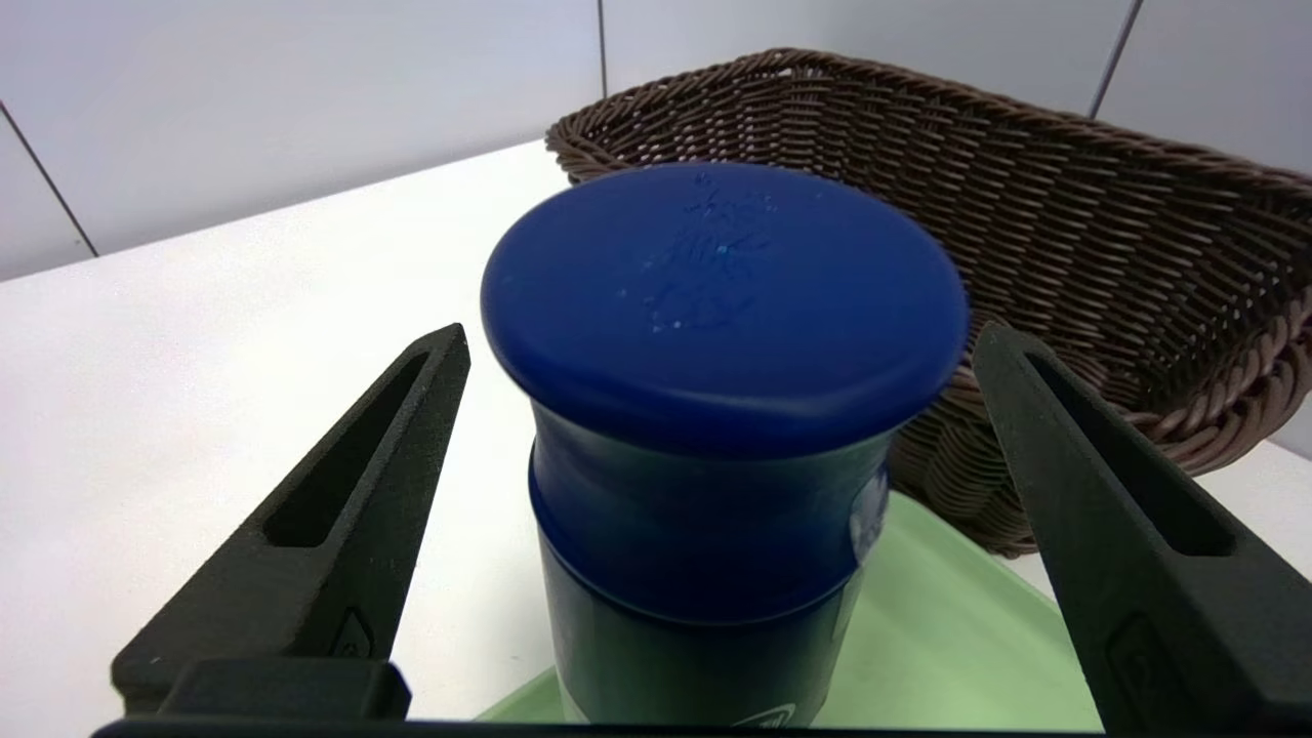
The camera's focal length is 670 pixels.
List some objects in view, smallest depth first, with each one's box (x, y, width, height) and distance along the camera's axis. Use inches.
- blue canister: [482, 163, 486, 563], 2.1 in
- green cutting board: [480, 493, 622, 239], 8.9 in
- brown wicker basket: [546, 49, 766, 507], 11.3 in

